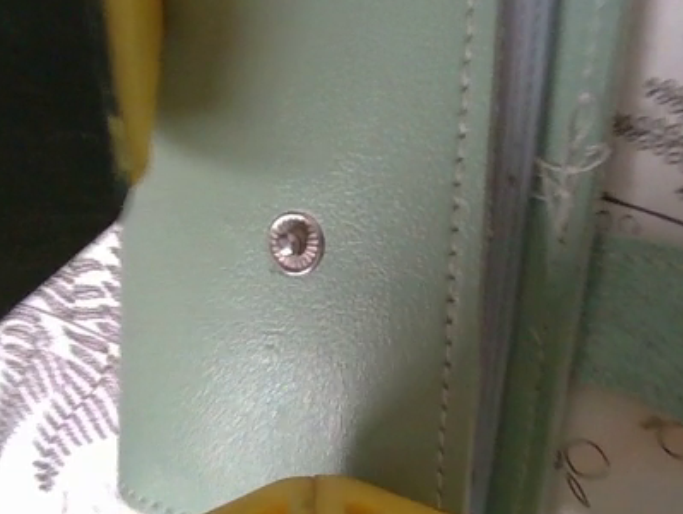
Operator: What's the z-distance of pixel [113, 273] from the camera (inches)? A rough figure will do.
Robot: 6 inches
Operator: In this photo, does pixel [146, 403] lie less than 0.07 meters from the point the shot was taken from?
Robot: No
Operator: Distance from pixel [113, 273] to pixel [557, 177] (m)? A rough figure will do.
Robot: 0.10 meters
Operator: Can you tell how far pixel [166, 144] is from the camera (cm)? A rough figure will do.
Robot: 11 centimeters
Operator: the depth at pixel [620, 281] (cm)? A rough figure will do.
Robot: 9 centimeters
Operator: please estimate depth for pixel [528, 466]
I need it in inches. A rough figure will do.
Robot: 4 inches
